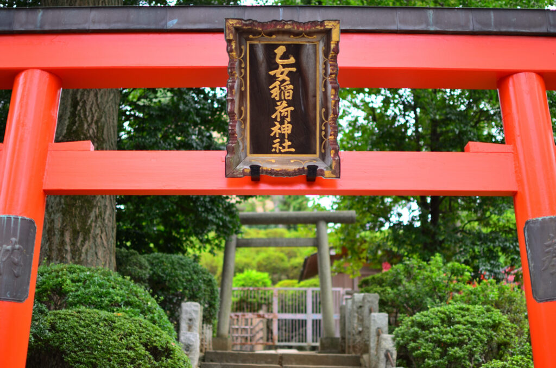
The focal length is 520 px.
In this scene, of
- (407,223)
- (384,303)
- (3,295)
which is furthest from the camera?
(407,223)

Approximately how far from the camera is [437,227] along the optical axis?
10719mm

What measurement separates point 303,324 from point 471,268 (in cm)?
709

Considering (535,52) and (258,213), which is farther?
(258,213)

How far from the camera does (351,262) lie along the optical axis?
1434 centimetres

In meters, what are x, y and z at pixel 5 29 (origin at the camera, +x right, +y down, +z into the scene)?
(-2.41, -1.37, 4.57)

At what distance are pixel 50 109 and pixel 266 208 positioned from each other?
29127mm

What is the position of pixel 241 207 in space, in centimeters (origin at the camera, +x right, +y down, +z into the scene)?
(-220, 144, 3148)

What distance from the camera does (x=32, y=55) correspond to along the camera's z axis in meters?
4.54

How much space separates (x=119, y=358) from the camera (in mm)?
4641

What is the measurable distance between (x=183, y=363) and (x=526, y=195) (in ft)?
11.4

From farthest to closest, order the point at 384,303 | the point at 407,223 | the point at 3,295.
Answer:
1. the point at 407,223
2. the point at 384,303
3. the point at 3,295

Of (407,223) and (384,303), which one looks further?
(407,223)

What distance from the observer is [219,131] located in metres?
10.6

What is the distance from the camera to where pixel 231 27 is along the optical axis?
13.7 ft

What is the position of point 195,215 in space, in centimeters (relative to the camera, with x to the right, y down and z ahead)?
(-161, 61, 1006)

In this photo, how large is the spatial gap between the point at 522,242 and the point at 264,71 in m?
2.61

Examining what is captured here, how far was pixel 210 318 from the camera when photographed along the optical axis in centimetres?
1020

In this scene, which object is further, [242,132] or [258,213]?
[258,213]

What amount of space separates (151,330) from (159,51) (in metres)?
2.64

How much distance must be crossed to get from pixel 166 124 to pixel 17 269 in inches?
230

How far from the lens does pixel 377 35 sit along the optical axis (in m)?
4.71

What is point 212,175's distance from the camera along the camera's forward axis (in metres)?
4.48
